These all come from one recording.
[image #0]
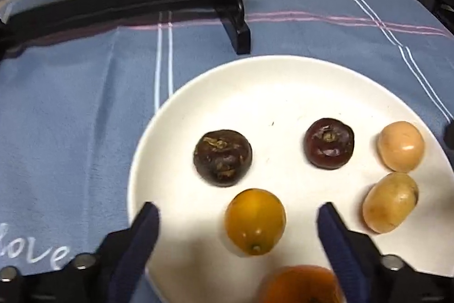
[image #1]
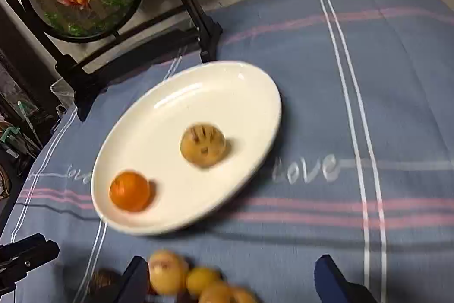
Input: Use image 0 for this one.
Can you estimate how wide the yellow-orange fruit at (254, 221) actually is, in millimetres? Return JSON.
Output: {"result_mm": 37}
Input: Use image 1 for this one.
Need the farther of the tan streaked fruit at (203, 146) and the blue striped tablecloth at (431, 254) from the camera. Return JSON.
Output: {"result": "tan streaked fruit"}
